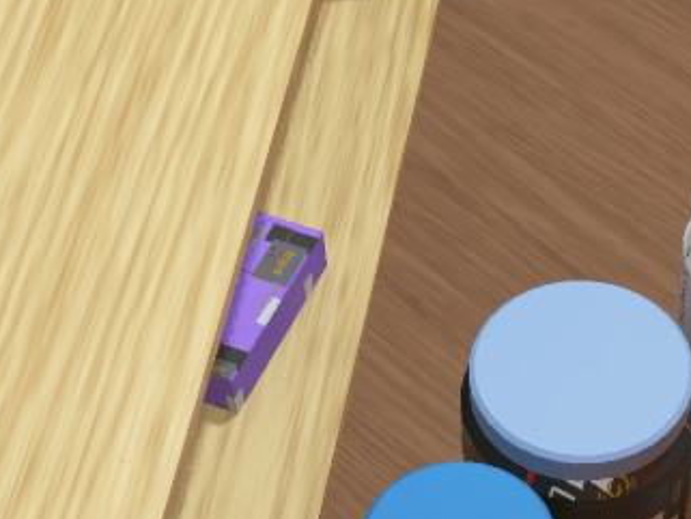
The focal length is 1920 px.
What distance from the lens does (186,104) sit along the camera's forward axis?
62.7 cm

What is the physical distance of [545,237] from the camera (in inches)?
33.77

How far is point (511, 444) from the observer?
659 mm

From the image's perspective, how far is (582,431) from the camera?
656 millimetres
